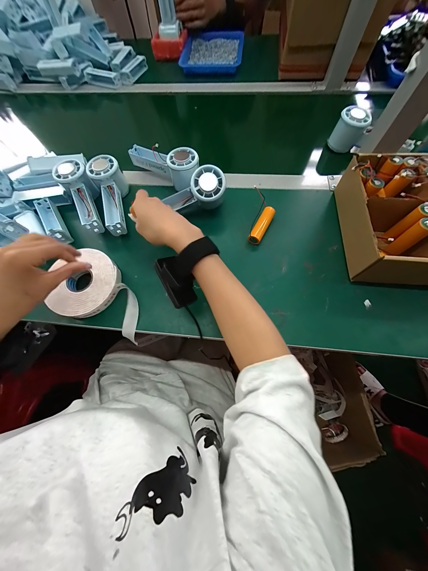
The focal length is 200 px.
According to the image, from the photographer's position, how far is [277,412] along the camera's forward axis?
0.551 ft

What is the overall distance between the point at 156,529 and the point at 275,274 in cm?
30.0

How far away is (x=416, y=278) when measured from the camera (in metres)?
0.292

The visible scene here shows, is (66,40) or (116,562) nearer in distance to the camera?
(116,562)

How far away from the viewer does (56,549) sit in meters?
0.123

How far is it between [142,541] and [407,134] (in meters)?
0.514

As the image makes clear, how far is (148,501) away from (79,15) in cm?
118.2

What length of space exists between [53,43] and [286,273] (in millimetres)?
901

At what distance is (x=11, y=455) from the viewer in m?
0.171

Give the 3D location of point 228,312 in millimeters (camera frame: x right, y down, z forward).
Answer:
(18, 33, 242)

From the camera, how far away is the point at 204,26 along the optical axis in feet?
2.004

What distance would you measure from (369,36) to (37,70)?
86.0 centimetres

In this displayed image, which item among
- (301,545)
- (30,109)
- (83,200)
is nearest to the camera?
(301,545)

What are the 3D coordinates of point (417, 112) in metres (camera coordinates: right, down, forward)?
(0.271, -0.231, 0.263)

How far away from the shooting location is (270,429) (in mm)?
160

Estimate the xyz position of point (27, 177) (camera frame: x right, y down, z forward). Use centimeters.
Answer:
(-38.1, -22.1, 40.3)

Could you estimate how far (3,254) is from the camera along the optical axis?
210mm

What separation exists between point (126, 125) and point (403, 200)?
0.862 meters

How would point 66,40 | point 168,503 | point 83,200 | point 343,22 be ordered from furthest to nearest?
1. point 66,40
2. point 343,22
3. point 83,200
4. point 168,503

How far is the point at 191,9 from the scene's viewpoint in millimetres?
570

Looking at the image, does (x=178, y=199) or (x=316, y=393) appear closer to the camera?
(x=178, y=199)

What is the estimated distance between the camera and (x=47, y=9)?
1.955 feet

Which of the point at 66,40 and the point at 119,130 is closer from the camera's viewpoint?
the point at 66,40
